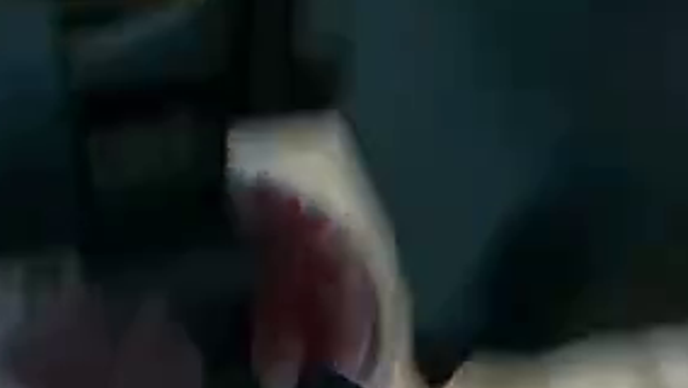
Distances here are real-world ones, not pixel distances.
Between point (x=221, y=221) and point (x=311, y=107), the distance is 2.6 cm.
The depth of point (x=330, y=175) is 36.4 cm.
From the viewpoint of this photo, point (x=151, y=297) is 13.1 cm away.
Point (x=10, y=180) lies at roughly 11.4 cm from the camera.
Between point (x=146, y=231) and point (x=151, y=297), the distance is 1.1 cm.
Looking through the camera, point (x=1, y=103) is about 11.5 cm away.
